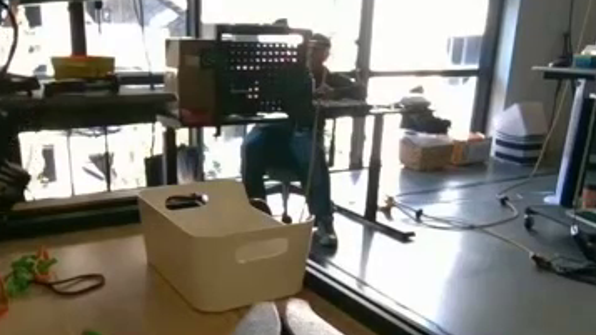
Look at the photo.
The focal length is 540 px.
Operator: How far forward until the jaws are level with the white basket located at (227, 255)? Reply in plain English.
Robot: About 0.367 meters, forward only.
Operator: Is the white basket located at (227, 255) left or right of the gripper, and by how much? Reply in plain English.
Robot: Should be 0.016 meters left.
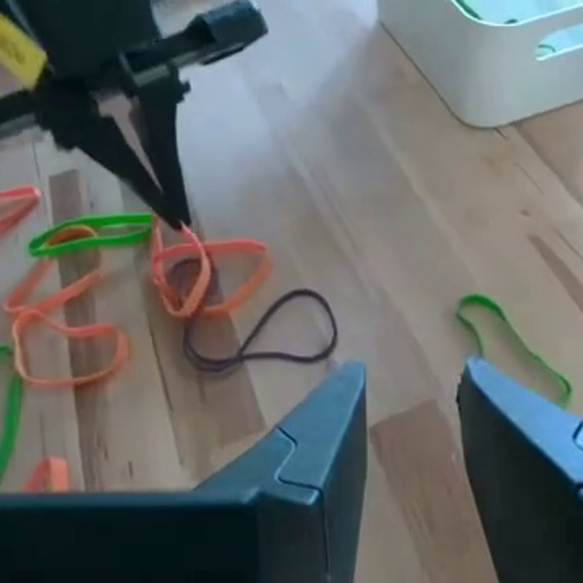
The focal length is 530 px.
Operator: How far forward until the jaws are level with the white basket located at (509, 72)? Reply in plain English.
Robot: About 0.255 meters, forward only.
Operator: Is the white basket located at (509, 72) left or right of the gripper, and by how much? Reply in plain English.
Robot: Should be 0.075 meters right.
